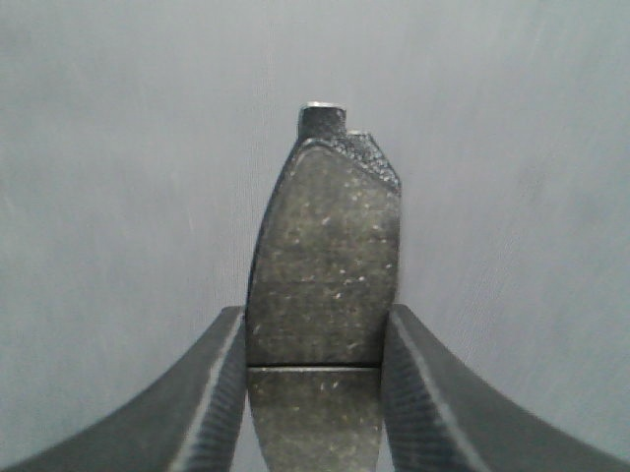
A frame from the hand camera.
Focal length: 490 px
Please identify which of pixel (408, 68) and pixel (102, 288) is nearest the camera.
A: pixel (102, 288) B: pixel (408, 68)
A
How far back from the lens is pixel (311, 316)?
A: 10.0 in B: 4.6 in C: 47.2 in D: 21.7 in
B
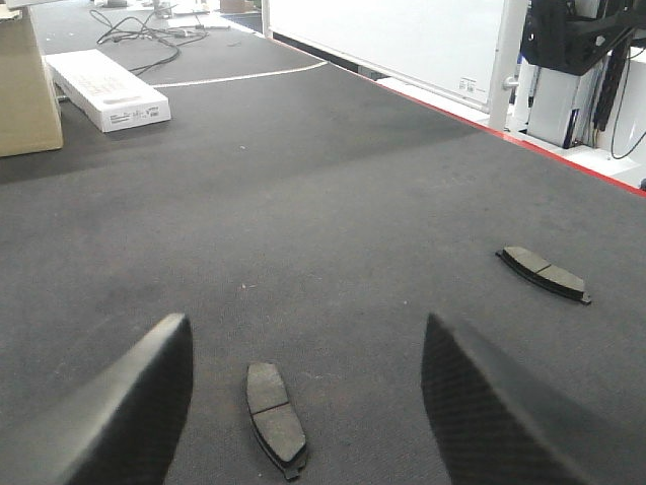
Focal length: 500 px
Please identify which of pixel (293, 229) and pixel (188, 133) is nearest the camera.
A: pixel (188, 133) B: pixel (293, 229)
B
How far back from the lens is pixel (296, 28)?
A: 139.3 in B: 67.6 in
B
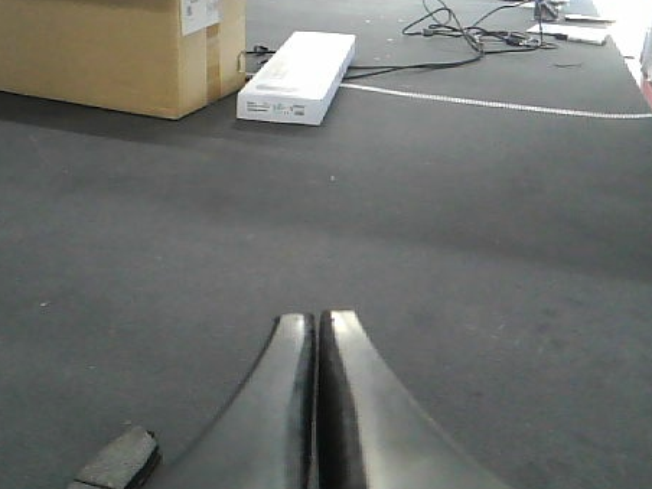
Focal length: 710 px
Please identify which of pixel (553, 251) and pixel (450, 147) is nearest the camera.
A: pixel (553, 251) B: pixel (450, 147)
A
How far back from the lens is pixel (491, 142)?
A: 116.3 in B: 71.2 in C: 43.6 in D: 189.8 in
C
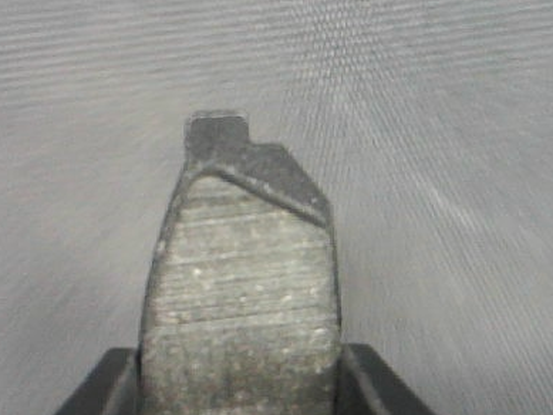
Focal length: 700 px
Please identify which of pixel (225, 405) and pixel (195, 41) is nearest the camera.
A: pixel (195, 41) B: pixel (225, 405)
B
How far back from the lens is pixel (530, 137)?
A: 7.2 in B: 14.1 in
A
